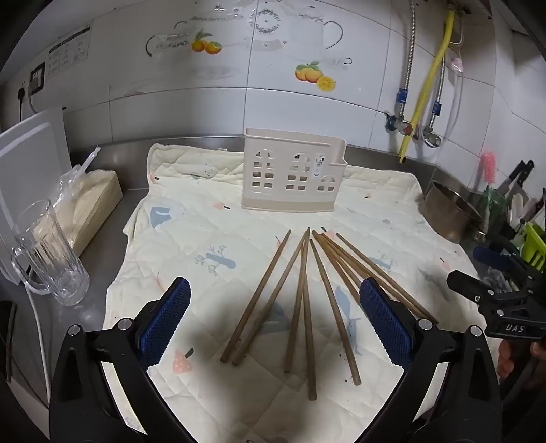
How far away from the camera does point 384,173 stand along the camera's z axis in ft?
1.717

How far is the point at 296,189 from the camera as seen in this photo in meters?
0.384

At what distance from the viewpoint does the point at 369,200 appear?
49.8 cm

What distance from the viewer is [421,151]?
536mm

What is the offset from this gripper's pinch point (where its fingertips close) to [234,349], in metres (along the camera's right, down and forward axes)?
(-0.042, 0.101, 0.057)

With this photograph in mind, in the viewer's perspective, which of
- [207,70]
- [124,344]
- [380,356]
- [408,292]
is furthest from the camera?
[207,70]

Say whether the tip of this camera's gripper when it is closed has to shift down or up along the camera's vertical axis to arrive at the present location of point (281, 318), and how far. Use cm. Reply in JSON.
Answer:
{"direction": "down", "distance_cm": 8.1}

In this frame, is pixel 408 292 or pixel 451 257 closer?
pixel 408 292

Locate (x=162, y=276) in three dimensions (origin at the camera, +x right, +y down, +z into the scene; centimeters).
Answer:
(-15.1, 7.6, 24.6)

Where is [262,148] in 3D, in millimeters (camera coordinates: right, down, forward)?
(-20, -119, 331)

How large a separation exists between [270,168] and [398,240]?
291 millimetres

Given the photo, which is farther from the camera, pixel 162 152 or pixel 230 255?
pixel 162 152

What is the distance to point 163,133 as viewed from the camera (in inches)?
15.70

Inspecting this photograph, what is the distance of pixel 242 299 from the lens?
0.243m

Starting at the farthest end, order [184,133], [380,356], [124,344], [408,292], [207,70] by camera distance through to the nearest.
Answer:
[184,133]
[207,70]
[408,292]
[380,356]
[124,344]

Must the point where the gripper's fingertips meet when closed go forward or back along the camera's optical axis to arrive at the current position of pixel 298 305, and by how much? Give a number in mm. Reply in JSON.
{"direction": "forward", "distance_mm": 114}

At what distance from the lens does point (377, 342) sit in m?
0.202

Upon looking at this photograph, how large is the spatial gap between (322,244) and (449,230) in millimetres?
354

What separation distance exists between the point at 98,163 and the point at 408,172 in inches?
34.29

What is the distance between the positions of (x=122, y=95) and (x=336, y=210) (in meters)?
0.554

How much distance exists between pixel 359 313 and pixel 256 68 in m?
0.477

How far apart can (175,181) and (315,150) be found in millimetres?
293

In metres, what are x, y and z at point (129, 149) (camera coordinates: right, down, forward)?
(-0.330, -0.162, 0.374)

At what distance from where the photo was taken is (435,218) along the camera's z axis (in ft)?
1.358

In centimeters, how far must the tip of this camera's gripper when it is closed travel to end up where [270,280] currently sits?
14.9

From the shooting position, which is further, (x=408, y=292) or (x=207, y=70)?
(x=207, y=70)

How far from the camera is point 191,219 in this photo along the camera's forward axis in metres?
0.350
